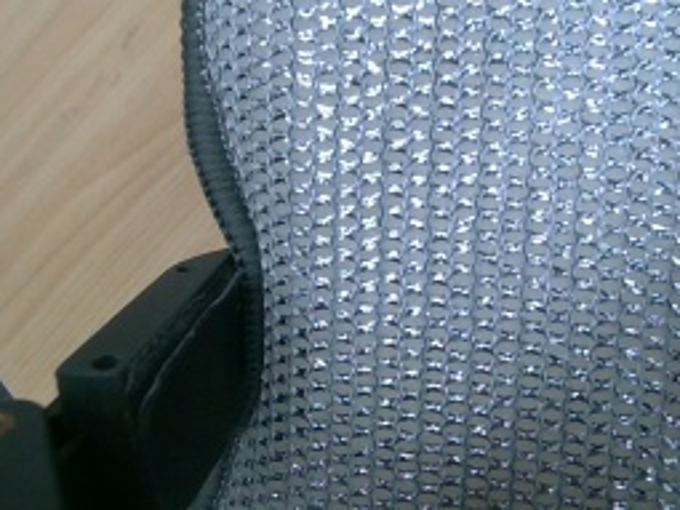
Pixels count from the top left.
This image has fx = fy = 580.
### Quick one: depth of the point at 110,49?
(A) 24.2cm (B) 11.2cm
A

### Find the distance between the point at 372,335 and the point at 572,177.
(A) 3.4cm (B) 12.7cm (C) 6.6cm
A

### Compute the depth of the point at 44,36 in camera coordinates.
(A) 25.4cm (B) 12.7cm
A

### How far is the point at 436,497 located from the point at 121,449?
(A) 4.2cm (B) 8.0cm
A

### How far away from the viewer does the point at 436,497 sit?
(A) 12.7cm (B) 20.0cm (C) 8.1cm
C

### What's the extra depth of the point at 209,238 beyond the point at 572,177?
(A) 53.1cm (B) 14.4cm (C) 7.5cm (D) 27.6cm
B

